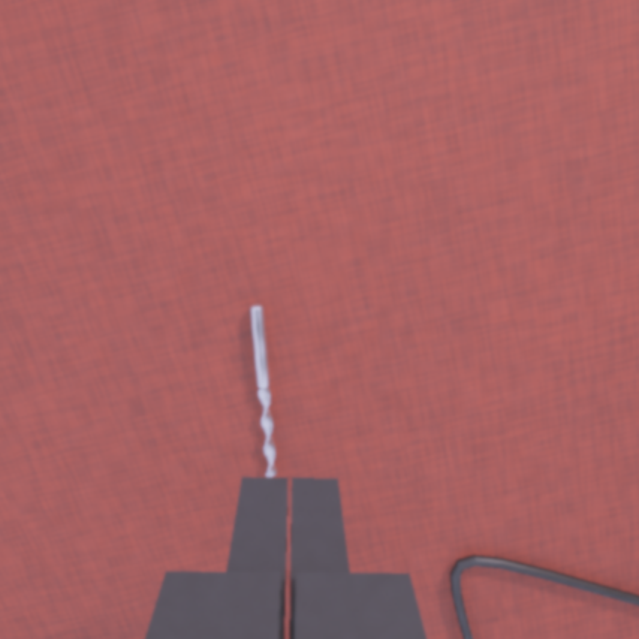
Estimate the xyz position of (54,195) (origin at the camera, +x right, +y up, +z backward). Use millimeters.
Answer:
(-82, 39, -162)

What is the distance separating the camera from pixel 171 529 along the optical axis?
20.4 centimetres

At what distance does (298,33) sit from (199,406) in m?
0.125

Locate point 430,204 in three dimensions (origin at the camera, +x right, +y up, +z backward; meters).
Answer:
(0.035, 0.037, -0.170)

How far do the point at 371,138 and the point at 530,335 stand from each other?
0.286 ft

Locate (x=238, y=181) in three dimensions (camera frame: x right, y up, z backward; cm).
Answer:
(-2.5, 4.3, -16.4)

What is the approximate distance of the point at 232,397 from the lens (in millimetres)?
188

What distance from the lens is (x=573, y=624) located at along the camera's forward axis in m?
0.230

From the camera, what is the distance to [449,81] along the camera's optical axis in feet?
0.521

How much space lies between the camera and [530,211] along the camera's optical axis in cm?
17.3

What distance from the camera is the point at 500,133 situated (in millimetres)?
165

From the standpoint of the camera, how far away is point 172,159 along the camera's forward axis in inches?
6.34

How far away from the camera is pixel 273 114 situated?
0.159 m

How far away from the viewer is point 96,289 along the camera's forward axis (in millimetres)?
172
